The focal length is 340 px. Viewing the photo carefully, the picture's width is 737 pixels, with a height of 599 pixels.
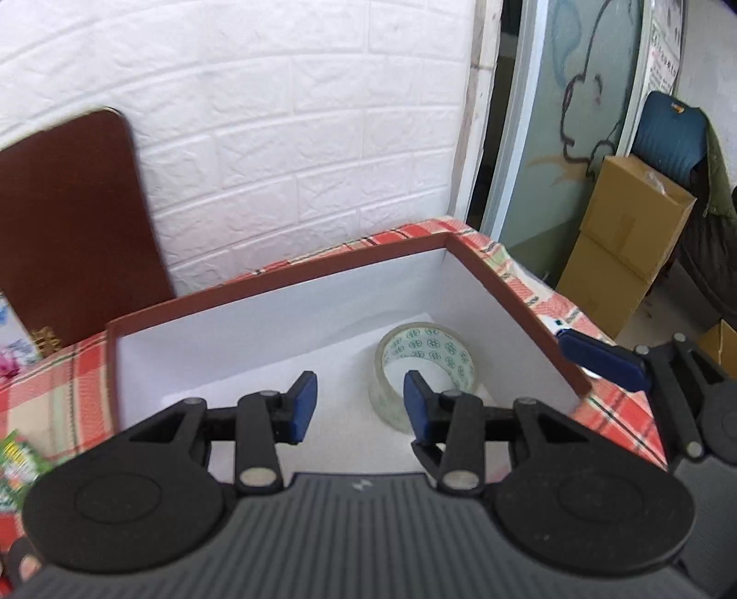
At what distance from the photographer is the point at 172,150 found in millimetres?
298

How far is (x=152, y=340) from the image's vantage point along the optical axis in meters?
0.215

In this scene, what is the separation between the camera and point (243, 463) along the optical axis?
0.064 meters

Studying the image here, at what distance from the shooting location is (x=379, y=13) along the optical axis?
0.316 metres

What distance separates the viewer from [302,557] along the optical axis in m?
0.042

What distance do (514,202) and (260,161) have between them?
58.0 centimetres

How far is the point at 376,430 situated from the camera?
27.2 centimetres

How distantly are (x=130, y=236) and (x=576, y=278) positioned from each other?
49.40 inches

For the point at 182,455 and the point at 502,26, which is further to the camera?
the point at 502,26

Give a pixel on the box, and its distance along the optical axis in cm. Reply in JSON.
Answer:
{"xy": [488, 271], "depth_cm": 26.3}

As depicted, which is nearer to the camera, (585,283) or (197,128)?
(197,128)

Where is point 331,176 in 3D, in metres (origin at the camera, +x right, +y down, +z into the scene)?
(-0.036, -0.162, 0.438)

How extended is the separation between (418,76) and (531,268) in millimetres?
779

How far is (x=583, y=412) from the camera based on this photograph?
0.278 metres

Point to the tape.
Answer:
[424,368]

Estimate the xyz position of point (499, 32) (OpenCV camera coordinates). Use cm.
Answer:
(22.7, -42.7, 39.4)

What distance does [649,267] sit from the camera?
2.554 feet

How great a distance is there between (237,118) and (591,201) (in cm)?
104.9

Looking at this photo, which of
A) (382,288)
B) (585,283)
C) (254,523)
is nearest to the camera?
(254,523)
